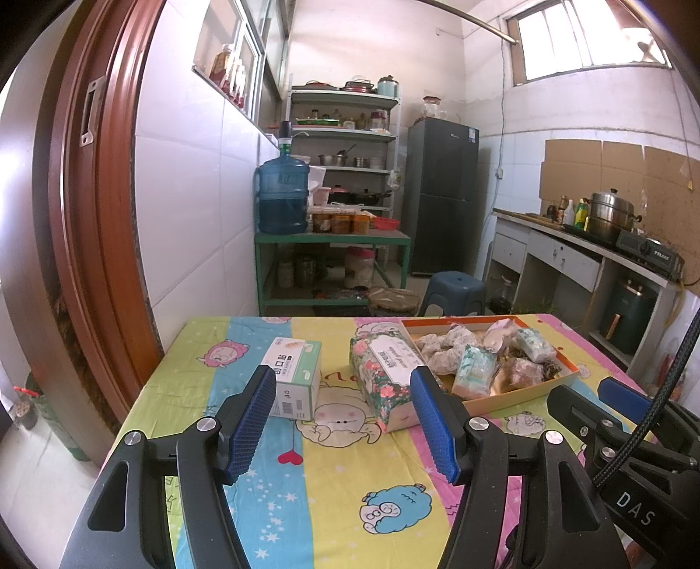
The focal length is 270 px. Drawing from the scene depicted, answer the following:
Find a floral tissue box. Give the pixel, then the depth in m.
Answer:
[384, 381], 0.311 m

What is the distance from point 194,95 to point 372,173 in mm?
2212

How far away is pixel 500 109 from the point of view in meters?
1.755

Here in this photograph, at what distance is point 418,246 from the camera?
2.383 m

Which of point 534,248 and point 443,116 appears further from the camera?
point 443,116

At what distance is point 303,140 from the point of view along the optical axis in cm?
227.5

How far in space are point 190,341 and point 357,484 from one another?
39.2 cm

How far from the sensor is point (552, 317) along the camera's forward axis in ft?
2.062

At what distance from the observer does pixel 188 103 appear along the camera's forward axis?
15.82 inches

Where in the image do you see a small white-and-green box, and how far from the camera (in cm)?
[293,379], 29.2 cm

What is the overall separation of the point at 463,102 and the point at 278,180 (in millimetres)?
2588

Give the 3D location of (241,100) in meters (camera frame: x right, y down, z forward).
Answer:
(-0.385, -0.740, 0.748)

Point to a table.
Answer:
(245, 490)

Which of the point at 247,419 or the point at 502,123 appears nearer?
the point at 247,419

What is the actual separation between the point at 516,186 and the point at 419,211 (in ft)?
3.044

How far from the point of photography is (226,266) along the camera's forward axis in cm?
85.9

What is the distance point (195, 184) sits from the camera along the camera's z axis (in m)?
0.540

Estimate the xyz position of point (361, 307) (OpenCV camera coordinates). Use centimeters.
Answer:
(9.8, 5.3, 166.5)

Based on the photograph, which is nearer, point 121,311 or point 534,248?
point 121,311

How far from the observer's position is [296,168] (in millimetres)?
1240
